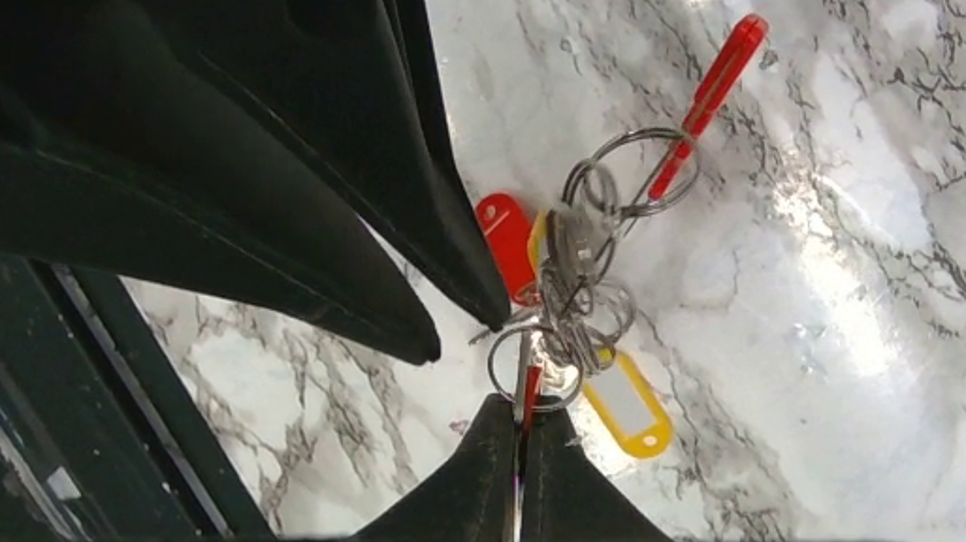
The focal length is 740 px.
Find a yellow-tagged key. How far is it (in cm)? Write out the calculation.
Position in the image: (618, 394)
Endpoints: (605, 425), (653, 393)
Span in the image = sqrt((653 - 605)**2 + (425 - 393)**2) = 58 px
Physical span ~ 2.4 cm
Depth = focal length * physical span / span in the image = 740 * 2.4 / 58 = 30.6 cm
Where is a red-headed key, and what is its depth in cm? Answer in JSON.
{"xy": [748, 36], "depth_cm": 24.6}
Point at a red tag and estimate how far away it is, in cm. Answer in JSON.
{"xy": [505, 224], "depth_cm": 27.5}
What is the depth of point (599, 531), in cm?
8.1
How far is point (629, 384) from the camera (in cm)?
29.1
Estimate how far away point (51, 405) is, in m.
0.340
